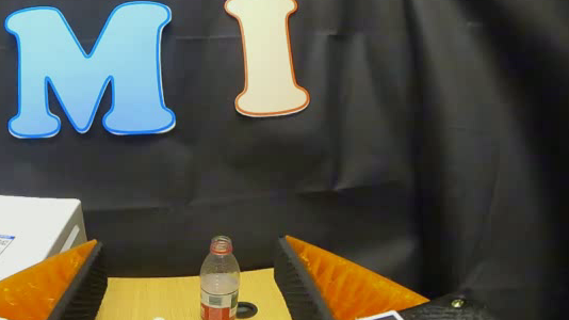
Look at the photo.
<question>What's the z-distance of the spot at pixel 15,136 from the camera (mm)? No need to be exact. Don't use digits.</question>
<answer>five hundred thirty-eight millimetres</answer>
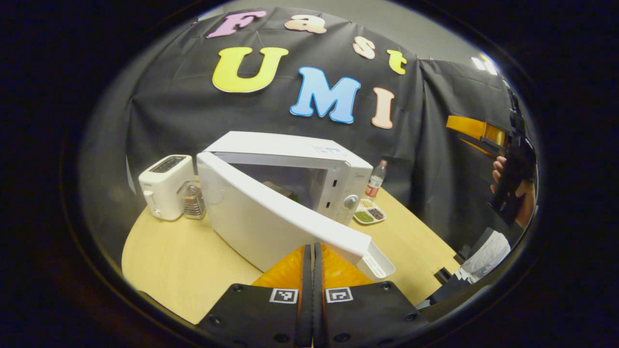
<question>What's the z-distance of the spot at pixel 290,87 from the camera (mm)? No need to be exact. Don't use digits.</question>
<answer>six hundred twenty-five millimetres</answer>
